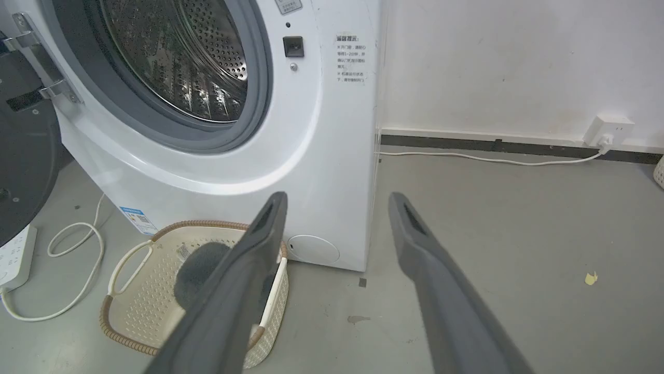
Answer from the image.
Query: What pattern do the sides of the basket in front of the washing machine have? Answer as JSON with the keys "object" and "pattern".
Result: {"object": "basket", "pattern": "small holes"}
Query: The basket near (151,291) further away than the spot at pixel (102,229)?
Result: No.
Query: distance from camera to the spot at pixel (142,17) in cm?
Result: 42.0 centimeters.
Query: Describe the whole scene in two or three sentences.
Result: A white front-loading washing machine stands on a grey floor with its round door open, showing the metal drum. In front of it is a pale basket with a brown rim, holding something dark grey. A white power strip lies on the floor at the left, a cable runs along the wall to a socket at the right, and two dark gripper fingers reach in from the bottom.
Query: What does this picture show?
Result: It shows a gripper's view of an open white washing machine with a basket on the floor in front of it.
Query: does the spot at pixel (136,283) sit further than 23 centimeters away from the lens
Result: Yes.
